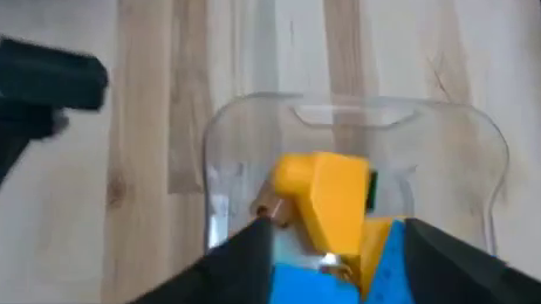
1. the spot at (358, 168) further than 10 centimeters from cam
Yes.
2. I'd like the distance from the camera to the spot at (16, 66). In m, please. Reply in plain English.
From the lens, the spot at (16, 66) is about 0.134 meters away.
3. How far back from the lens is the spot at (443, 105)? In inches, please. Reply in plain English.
The depth of the spot at (443, 105) is 13.0 inches.
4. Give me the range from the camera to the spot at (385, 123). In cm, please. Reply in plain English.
The spot at (385, 123) has a depth from the camera of 32.1 centimeters.
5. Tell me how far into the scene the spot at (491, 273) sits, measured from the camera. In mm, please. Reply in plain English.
The depth of the spot at (491, 273) is 67 millimeters.
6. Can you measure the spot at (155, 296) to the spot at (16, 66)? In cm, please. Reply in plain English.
Between the spot at (155, 296) and the spot at (16, 66), the distance is 11.0 centimeters.
